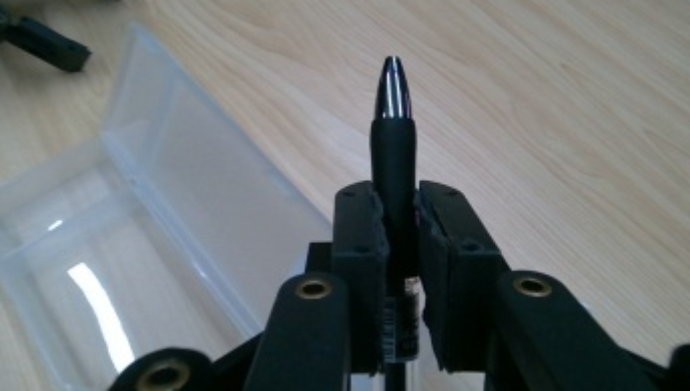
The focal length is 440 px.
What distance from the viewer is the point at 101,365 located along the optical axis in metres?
0.205

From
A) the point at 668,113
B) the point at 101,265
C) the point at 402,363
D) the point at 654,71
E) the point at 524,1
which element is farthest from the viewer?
the point at 524,1

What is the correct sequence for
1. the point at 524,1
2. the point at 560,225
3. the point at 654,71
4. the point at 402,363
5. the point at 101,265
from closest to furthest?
the point at 402,363 < the point at 101,265 < the point at 560,225 < the point at 654,71 < the point at 524,1

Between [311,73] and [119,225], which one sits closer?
[119,225]

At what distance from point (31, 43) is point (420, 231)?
0.293 meters

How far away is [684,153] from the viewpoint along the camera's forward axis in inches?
11.07

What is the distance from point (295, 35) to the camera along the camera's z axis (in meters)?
0.324

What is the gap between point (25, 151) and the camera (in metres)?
0.263

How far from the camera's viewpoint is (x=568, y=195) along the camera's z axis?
0.856 ft

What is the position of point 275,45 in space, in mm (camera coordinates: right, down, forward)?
(-50, -110, 318)

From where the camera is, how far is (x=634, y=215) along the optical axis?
0.838 ft

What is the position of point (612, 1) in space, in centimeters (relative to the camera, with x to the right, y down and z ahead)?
(23.2, -16.9, 36.4)

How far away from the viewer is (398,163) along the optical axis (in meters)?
0.095

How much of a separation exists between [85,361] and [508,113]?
0.282 meters

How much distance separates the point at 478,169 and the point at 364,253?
0.211m

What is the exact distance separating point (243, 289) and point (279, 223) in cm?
4.1

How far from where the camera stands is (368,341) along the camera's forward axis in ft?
0.246

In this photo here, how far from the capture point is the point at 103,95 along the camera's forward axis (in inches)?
11.35

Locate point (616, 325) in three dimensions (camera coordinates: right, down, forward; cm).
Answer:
(14.1, 6.8, 22.2)

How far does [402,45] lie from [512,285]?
28.5 cm

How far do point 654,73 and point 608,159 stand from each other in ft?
0.341

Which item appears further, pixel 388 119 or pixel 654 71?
pixel 654 71

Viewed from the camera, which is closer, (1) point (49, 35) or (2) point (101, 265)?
(2) point (101, 265)
